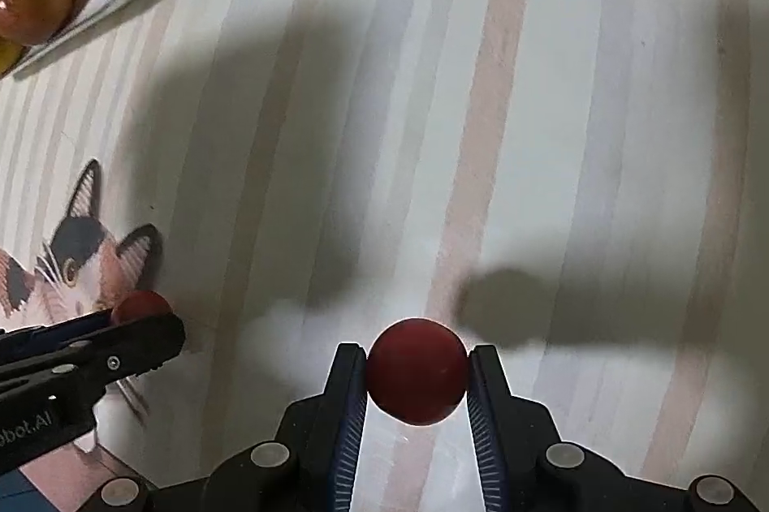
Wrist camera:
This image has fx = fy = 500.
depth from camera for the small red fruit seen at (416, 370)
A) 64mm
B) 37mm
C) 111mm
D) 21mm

C) 111mm

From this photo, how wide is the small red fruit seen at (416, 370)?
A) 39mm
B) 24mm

B) 24mm

